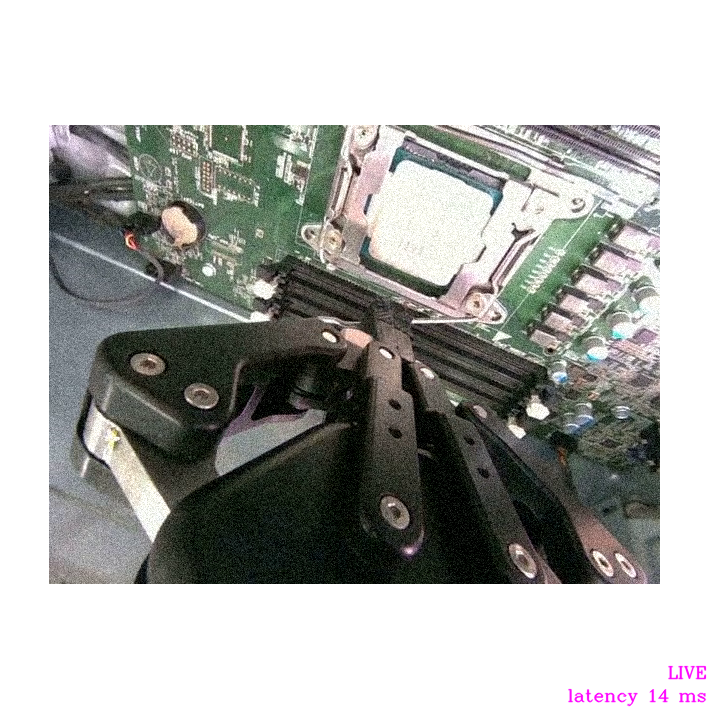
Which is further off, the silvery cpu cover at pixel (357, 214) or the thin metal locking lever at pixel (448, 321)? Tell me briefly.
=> Looks like the thin metal locking lever.
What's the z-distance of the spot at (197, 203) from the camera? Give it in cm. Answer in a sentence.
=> It's about 18.6 centimetres away.
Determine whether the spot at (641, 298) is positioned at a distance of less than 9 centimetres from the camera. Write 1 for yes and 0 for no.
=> 0
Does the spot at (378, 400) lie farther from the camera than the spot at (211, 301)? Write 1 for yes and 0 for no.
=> 0
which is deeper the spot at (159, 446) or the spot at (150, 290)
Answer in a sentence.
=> The spot at (150, 290) lies farther out.
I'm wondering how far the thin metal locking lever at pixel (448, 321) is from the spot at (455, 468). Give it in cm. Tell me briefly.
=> roughly 11.2 centimetres
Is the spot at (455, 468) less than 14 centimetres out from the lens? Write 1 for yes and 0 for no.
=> 1
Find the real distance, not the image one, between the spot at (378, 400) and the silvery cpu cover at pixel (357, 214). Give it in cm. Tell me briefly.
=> About 9.6 centimetres.
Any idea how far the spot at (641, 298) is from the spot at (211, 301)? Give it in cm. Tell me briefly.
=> About 20.8 centimetres apart.
